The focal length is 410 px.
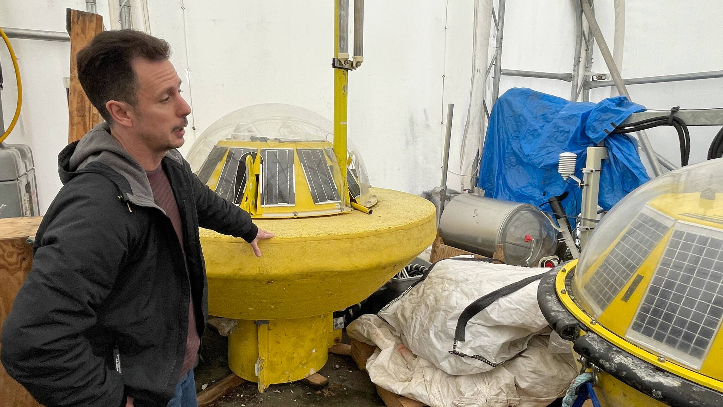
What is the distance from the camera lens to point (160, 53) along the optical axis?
102 centimetres

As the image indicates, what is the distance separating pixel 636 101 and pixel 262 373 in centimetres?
586

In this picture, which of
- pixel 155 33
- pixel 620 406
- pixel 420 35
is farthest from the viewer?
pixel 420 35

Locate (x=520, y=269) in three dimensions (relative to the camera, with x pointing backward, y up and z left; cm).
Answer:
(-233, -37, -91)

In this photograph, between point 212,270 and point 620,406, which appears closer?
point 620,406

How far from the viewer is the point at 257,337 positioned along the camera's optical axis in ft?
7.23

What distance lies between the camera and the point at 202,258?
1248mm

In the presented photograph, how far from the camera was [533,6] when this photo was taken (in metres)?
5.23

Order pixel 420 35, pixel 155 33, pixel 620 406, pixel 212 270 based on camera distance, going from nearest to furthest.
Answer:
pixel 620 406
pixel 212 270
pixel 155 33
pixel 420 35

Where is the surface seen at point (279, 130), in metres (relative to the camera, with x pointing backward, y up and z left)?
(-2.35, 0.42, 0.47)

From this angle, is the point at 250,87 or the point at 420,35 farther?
the point at 420,35

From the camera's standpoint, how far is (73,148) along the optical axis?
1.04m

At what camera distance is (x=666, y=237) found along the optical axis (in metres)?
1.14

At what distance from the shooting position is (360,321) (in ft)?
8.39

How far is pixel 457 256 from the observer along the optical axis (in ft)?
9.80

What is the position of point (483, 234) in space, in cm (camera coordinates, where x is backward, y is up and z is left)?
(-365, -27, -109)

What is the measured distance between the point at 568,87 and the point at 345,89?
492 centimetres

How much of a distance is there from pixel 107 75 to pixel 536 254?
3.59 meters

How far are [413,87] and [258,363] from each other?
3354 mm

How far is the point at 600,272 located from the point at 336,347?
73.3 inches

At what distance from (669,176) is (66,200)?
1.80m

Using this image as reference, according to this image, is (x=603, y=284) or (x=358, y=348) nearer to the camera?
(x=603, y=284)

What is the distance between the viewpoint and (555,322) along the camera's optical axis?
1.25 m
